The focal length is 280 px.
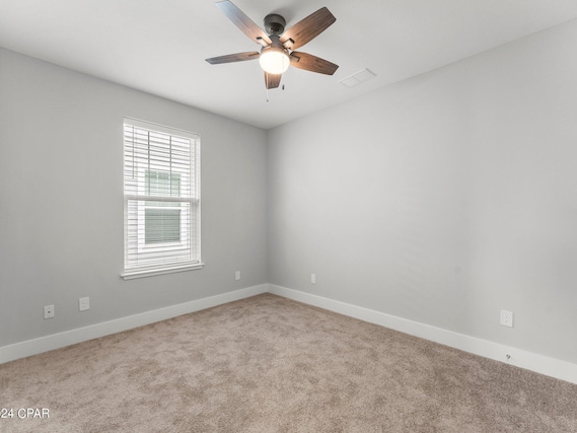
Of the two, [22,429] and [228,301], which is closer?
[22,429]

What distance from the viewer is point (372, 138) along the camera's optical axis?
10.4 feet

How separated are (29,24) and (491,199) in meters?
3.84

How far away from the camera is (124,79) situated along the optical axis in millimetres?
2954

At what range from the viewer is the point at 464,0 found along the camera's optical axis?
5.94 ft

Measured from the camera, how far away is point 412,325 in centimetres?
282

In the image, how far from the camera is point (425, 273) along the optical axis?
273 centimetres

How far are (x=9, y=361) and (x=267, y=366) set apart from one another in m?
2.11

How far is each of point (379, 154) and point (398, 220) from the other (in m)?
0.76

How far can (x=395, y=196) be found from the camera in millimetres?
2964

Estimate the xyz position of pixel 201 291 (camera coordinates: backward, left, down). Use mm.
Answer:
(-3729, 1115, 972)

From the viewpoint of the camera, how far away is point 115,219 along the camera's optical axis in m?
3.05

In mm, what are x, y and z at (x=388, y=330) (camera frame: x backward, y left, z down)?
(-2948, -1068, 1200)

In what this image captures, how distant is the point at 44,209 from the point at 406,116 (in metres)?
3.54

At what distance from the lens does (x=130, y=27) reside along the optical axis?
7.15 feet

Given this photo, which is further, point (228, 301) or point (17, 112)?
point (228, 301)

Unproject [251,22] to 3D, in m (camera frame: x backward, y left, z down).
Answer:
(-1.79, 0.22, -1.21)

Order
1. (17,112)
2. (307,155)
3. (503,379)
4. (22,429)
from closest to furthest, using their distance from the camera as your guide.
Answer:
(22,429)
(503,379)
(17,112)
(307,155)

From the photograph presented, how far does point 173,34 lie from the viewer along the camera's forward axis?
225 cm

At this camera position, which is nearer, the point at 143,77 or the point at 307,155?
the point at 143,77

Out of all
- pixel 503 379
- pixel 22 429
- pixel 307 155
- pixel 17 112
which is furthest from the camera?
pixel 307 155

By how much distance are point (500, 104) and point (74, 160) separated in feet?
12.6

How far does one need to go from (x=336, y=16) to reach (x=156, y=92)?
220cm
